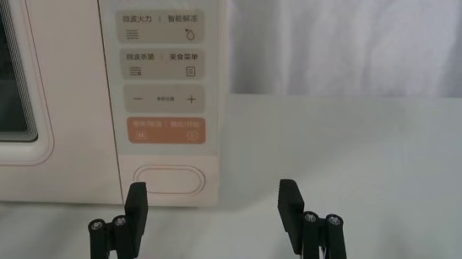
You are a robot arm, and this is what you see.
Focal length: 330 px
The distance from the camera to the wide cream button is 26.7 cm.
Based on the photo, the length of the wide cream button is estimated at 5.7 cm.
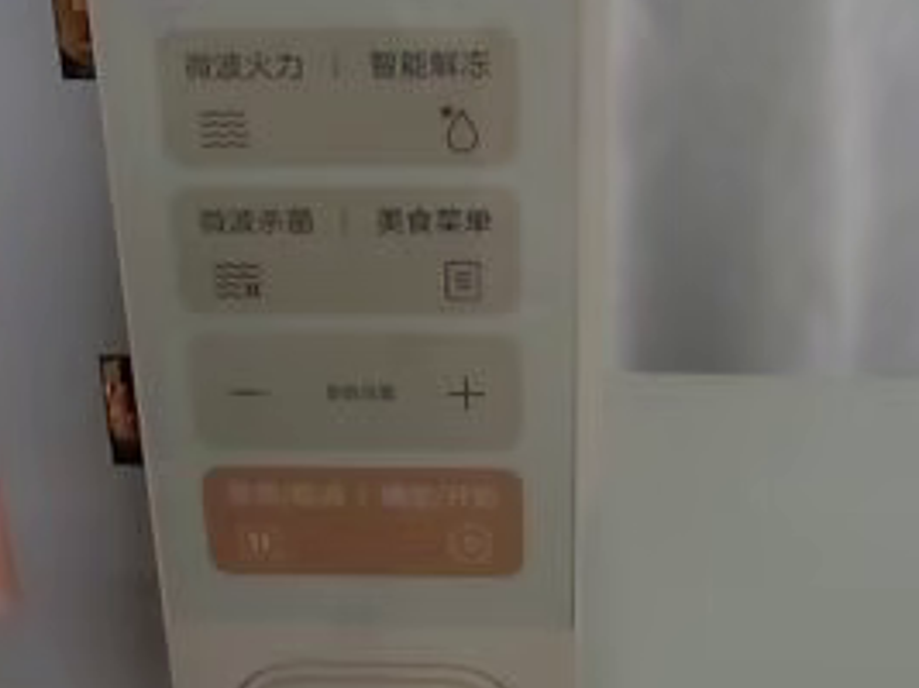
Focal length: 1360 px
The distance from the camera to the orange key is 24.8 cm.
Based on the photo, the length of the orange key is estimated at 5.8 cm.
